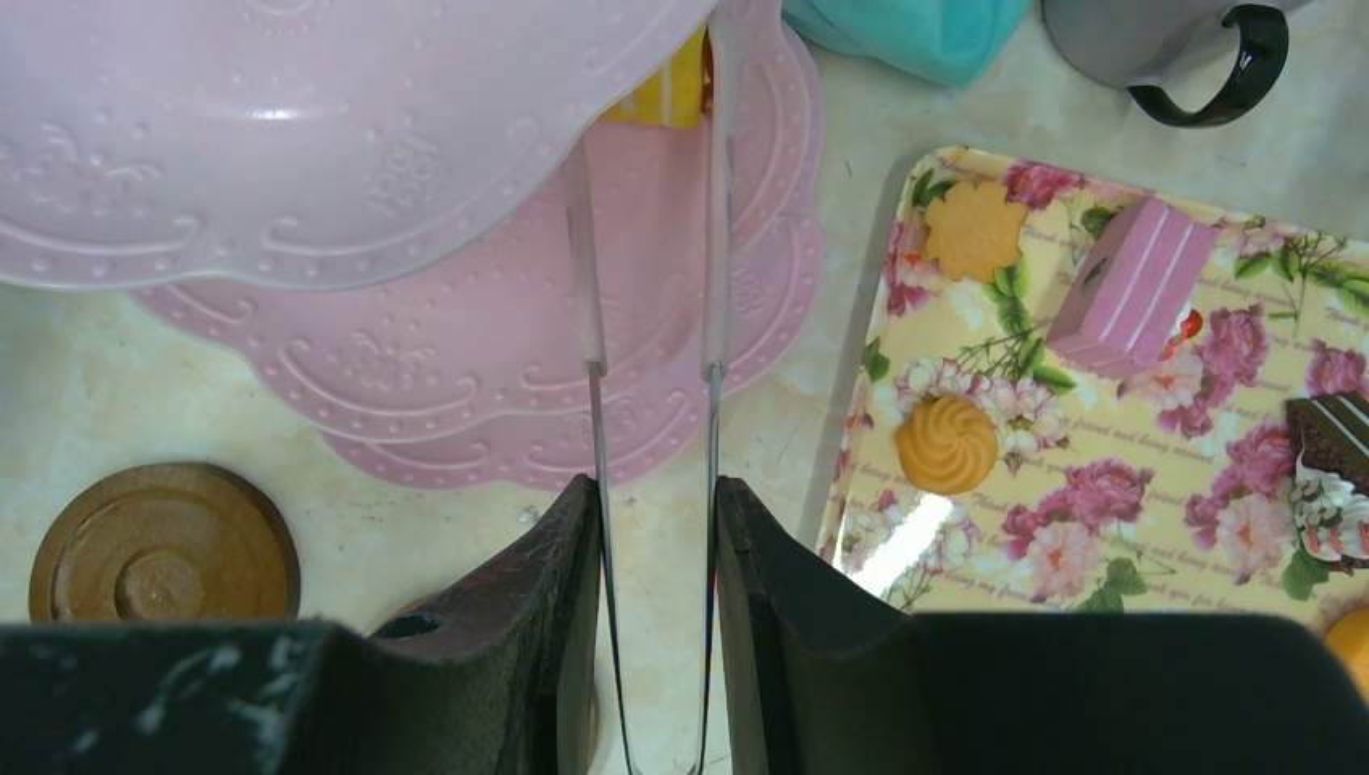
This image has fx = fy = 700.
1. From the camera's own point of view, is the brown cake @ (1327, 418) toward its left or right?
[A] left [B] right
[B] right
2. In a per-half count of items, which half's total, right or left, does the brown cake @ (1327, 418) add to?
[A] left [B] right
[B] right
